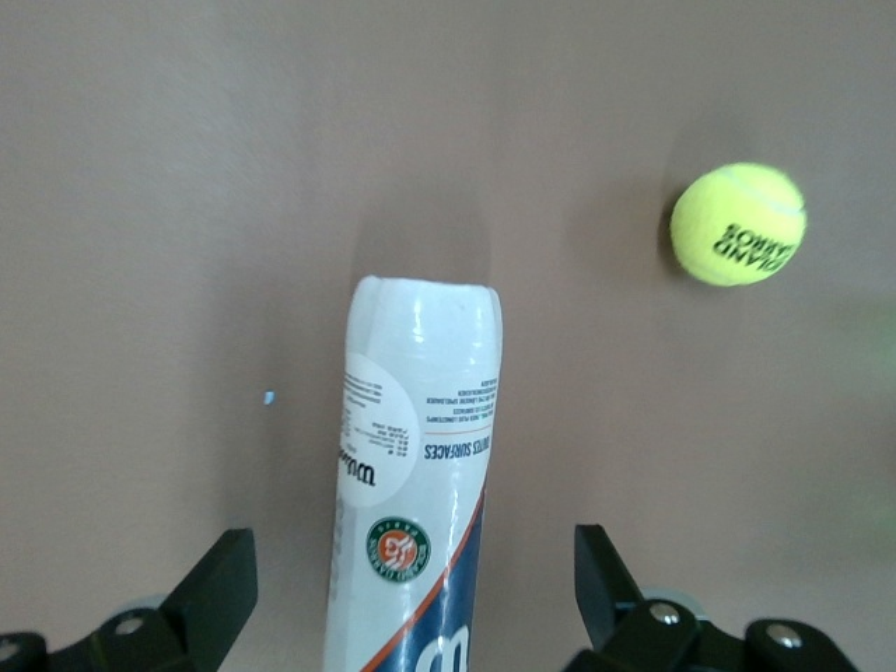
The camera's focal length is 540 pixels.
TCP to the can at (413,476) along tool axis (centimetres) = 7.0
